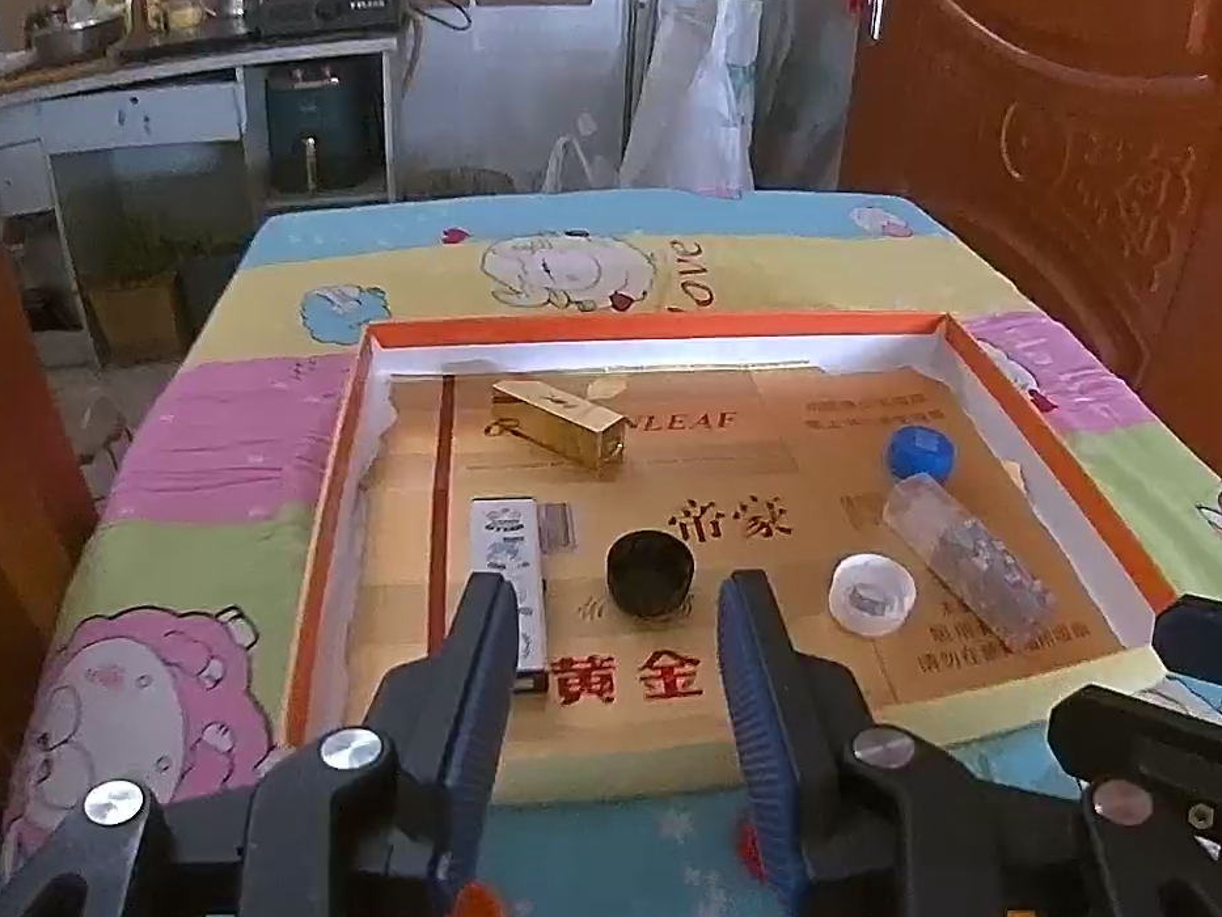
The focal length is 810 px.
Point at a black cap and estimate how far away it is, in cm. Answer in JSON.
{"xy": [647, 577], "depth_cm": 26.8}
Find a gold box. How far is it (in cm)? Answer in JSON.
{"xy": [558, 419], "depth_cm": 33.1}
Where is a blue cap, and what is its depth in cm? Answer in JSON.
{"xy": [920, 452], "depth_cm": 32.9}
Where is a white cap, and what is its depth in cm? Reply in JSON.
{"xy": [870, 594], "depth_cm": 26.5}
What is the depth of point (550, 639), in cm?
25.7
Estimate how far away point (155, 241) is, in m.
1.787
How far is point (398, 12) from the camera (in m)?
1.474
